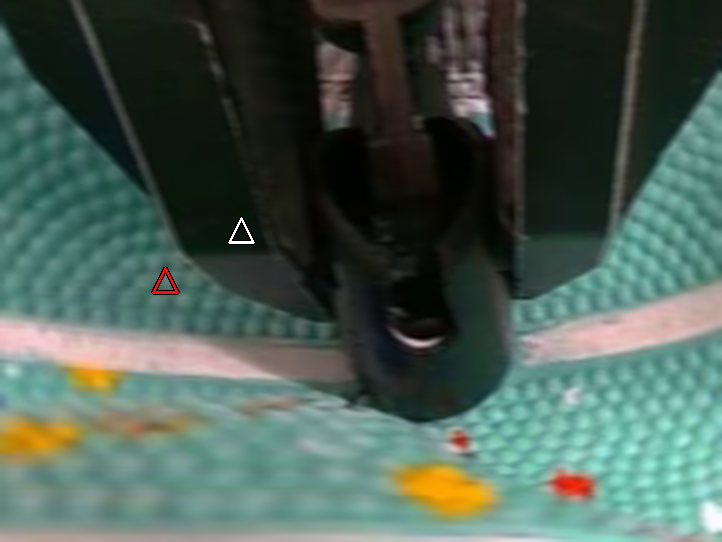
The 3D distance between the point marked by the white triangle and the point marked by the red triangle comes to 0.022 m.
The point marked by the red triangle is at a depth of 0.100 m.
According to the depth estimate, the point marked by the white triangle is 0.081 m from the camera.
